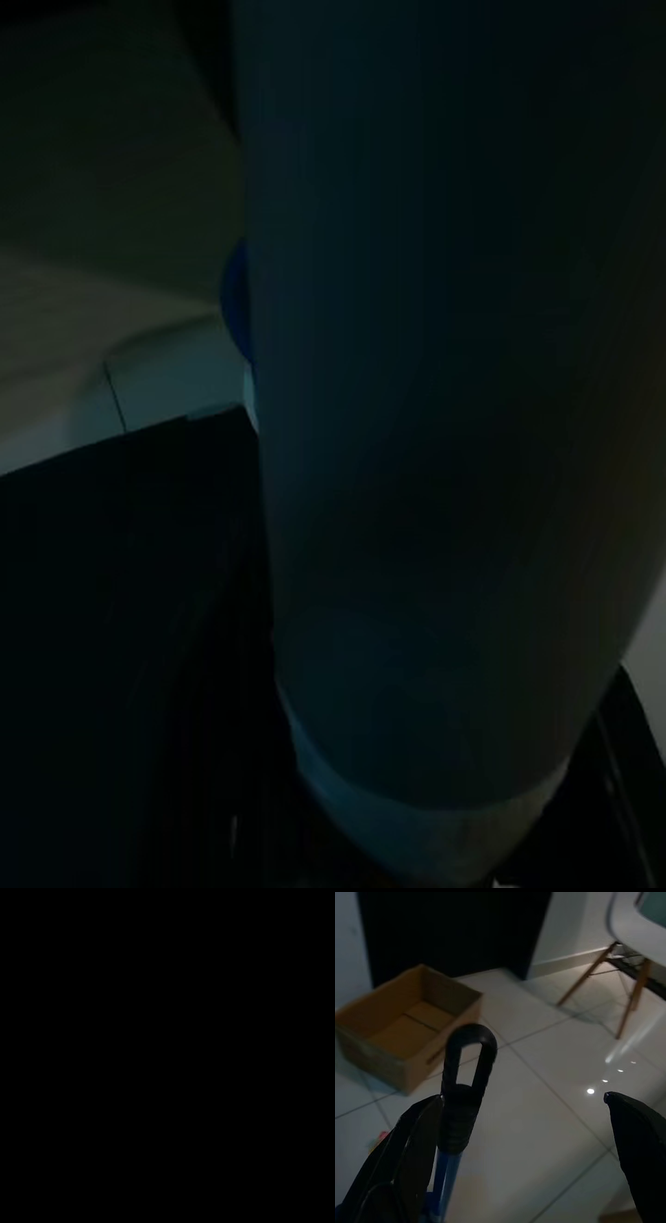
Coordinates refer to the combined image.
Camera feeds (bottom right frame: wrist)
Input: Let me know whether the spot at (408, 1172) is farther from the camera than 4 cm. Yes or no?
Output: Yes
